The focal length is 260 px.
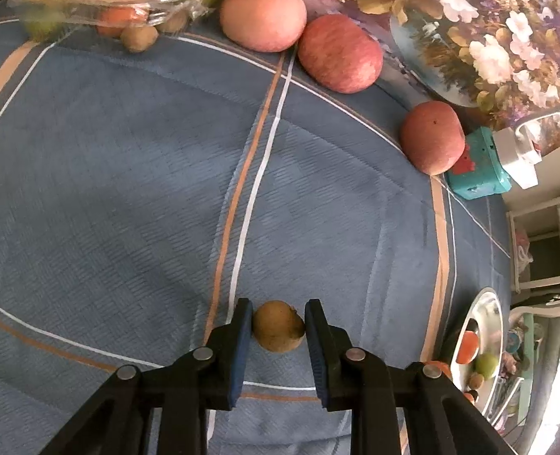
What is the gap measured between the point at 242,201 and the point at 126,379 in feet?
0.368

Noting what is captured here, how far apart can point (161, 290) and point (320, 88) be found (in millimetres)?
202

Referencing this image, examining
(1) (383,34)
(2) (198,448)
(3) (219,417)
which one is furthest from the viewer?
(1) (383,34)

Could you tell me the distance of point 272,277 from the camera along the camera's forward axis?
14.6 centimetres

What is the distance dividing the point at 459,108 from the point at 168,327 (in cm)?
39.1

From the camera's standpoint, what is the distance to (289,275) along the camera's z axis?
151 mm

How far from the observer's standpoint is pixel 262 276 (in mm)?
144

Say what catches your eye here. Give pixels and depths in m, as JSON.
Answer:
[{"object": "small brown fruit", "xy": [278, 326], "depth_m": 0.110}]

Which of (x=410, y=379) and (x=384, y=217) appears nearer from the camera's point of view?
(x=410, y=379)

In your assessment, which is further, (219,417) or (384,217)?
(384,217)

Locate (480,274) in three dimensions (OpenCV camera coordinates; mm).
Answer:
(303, 66, 293)

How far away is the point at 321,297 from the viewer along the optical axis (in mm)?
158

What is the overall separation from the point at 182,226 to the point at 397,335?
0.184 metres

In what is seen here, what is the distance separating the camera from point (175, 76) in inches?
5.61

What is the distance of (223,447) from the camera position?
0.108 meters

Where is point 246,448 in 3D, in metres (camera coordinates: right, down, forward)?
(-0.020, 0.136, 0.113)

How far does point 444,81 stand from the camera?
0.227 metres

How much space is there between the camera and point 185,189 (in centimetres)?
13.4
